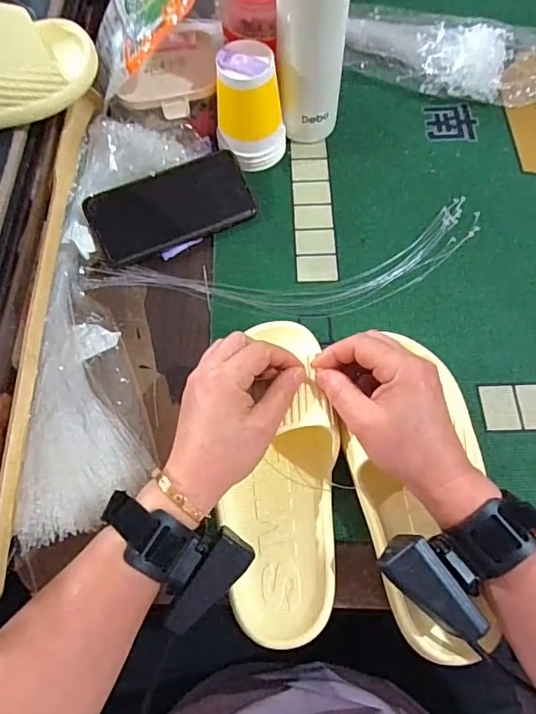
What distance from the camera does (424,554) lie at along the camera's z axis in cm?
30.7

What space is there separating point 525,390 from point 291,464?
214mm

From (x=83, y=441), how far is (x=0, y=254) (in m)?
0.165

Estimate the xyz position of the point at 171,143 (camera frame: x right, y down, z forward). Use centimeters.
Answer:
(-9.8, -21.7, 49.6)

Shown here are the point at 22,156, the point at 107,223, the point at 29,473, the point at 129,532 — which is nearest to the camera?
the point at 129,532

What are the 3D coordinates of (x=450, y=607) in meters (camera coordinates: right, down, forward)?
(0.114, 0.157, 0.305)

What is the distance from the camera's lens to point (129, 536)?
0.974ft

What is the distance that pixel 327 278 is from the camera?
473 millimetres

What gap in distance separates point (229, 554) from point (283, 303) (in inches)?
9.02

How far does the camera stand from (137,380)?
1.421 feet

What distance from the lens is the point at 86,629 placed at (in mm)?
275

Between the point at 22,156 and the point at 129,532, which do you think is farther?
the point at 22,156

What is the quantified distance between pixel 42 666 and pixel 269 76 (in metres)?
0.482

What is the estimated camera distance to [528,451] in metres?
0.401

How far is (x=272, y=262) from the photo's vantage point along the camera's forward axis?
479mm

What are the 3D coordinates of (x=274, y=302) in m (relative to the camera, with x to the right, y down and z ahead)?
(0.006, -0.052, 0.462)

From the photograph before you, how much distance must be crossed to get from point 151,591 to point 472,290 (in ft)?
1.228

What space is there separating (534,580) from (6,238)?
45.2 centimetres

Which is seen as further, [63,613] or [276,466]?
[276,466]

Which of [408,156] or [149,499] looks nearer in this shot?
[149,499]

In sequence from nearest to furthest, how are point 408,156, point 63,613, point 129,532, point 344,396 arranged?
point 63,613, point 129,532, point 344,396, point 408,156

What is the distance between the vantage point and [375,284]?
46.4 centimetres

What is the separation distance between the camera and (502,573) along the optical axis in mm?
293
